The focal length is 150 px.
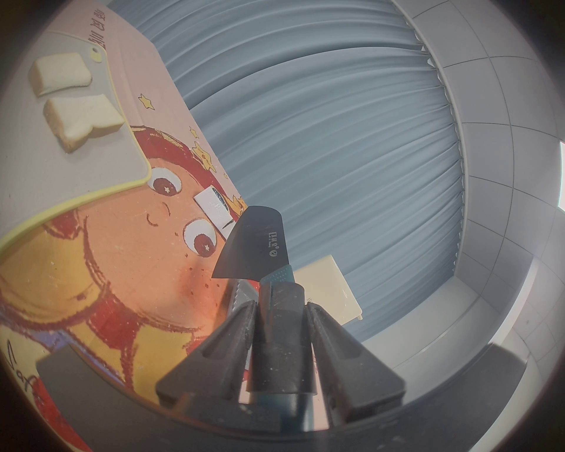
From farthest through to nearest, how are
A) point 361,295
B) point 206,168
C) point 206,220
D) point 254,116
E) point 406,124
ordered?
point 361,295 → point 406,124 → point 254,116 → point 206,168 → point 206,220

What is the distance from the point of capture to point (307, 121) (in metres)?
0.813

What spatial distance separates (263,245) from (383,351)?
2.683 m

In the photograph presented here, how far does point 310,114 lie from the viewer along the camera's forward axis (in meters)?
0.811

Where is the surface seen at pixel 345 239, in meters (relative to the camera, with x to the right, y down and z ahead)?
(0.482, 0.108, 1.119)

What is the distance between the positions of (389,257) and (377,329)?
137.0 centimetres

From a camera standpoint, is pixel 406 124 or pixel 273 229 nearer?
pixel 273 229

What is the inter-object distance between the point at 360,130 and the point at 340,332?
1.142m

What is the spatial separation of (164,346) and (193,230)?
0.409 ft

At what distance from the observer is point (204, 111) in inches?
27.39

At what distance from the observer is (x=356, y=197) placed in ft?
3.295

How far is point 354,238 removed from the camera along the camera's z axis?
1.125m

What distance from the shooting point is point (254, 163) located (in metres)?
0.875

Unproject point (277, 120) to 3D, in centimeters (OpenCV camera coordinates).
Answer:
(-3.0, -64.4, 82.9)

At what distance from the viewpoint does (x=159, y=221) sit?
0.120 metres

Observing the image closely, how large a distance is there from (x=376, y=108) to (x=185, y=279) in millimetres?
1309

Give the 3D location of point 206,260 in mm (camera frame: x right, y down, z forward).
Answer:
(-87, 41, 161)

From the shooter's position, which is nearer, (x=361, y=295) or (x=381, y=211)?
(x=381, y=211)

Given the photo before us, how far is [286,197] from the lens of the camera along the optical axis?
3.179 ft

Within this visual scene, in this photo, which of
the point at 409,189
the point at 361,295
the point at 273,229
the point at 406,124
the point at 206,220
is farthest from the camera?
the point at 361,295

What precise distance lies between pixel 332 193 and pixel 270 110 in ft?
2.103

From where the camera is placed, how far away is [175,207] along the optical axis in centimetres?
15.1

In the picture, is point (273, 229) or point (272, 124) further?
point (272, 124)
